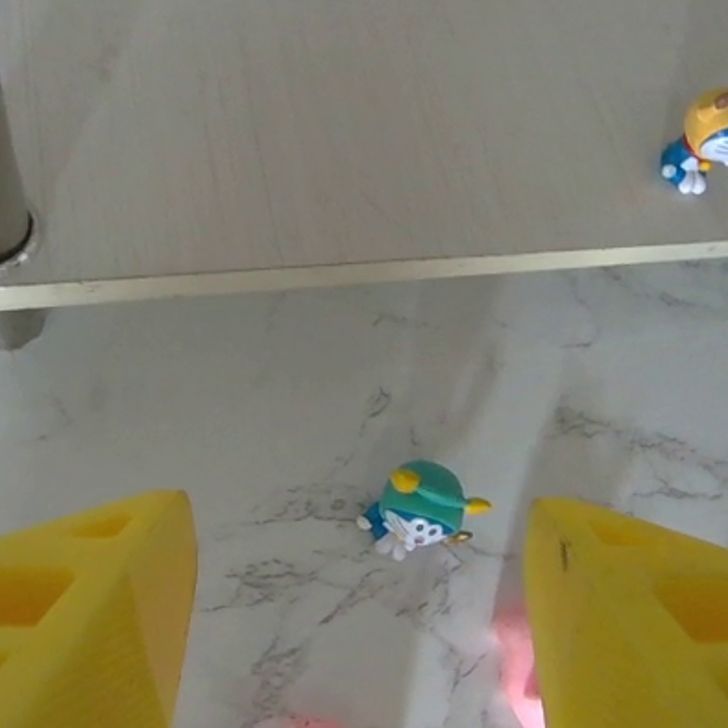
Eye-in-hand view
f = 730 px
The side offset from the fingertips to the teal figurine seen at (424, 509) works out to 0.019 metres right.
The side offset from the fingertips to the yellow-orange figurine seen at (719, 132) works out to 0.133 metres right.
Measured along the approach axis, the fingertips are short of the teal figurine seen at (424, 509) by 0.104 metres.
